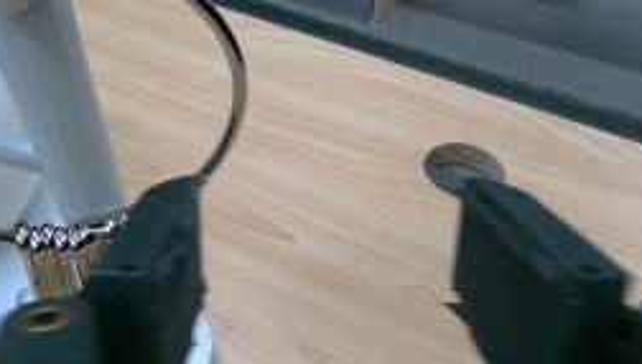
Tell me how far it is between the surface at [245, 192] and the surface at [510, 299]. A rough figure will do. 10 in
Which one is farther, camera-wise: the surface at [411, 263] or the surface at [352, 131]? the surface at [352, 131]
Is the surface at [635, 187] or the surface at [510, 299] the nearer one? the surface at [510, 299]
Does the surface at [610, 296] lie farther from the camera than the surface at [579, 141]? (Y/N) N
